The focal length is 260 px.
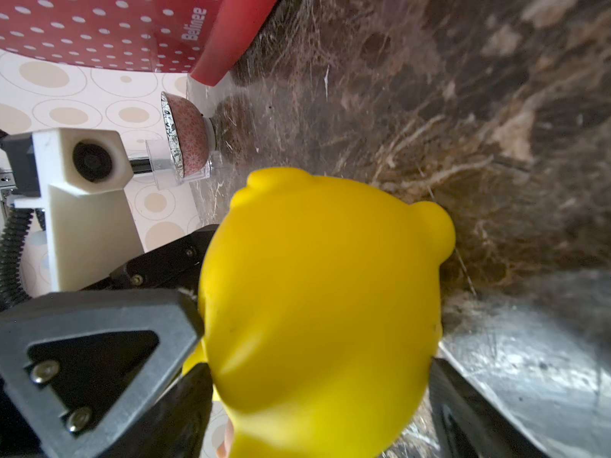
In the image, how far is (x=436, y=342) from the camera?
0.311 ft

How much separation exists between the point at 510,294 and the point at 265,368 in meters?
0.10

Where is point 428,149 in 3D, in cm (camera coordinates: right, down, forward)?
(5.5, -3.3, 11.1)

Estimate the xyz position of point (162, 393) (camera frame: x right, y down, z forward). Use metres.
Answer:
(-0.052, 0.056, 0.098)

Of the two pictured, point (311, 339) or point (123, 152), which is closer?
point (311, 339)

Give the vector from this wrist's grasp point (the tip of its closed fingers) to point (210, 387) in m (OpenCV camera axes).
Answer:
(-0.041, 0.004, 0.002)

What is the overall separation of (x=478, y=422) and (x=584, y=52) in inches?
3.84

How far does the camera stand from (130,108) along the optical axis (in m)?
0.59

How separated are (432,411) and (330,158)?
0.455 feet

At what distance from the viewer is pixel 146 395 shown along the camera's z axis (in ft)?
0.32

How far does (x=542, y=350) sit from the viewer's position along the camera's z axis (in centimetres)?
9.0

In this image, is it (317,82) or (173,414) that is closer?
(173,414)

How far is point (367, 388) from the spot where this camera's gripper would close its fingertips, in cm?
1.9

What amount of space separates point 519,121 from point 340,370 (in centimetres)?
9.6

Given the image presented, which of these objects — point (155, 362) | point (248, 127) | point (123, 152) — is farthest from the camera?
point (248, 127)

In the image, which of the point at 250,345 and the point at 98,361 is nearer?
the point at 250,345

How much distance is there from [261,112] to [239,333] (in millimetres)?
214

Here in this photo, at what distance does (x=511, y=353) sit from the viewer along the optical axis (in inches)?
3.93

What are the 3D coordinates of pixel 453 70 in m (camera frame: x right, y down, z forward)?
(0.057, -0.057, 0.095)

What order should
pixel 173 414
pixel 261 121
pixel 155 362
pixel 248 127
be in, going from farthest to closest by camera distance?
pixel 248 127
pixel 261 121
pixel 155 362
pixel 173 414

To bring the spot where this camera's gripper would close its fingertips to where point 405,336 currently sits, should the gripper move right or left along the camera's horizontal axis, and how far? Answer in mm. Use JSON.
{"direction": "right", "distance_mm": 28}

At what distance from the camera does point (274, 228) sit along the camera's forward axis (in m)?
0.09

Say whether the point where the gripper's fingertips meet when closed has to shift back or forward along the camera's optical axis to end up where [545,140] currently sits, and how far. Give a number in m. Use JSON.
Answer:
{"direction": "back", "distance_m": 0.019}

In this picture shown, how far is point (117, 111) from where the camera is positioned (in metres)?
0.59

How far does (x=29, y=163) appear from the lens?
0.447 ft

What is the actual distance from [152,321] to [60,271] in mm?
83

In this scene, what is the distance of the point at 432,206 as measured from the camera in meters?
0.11
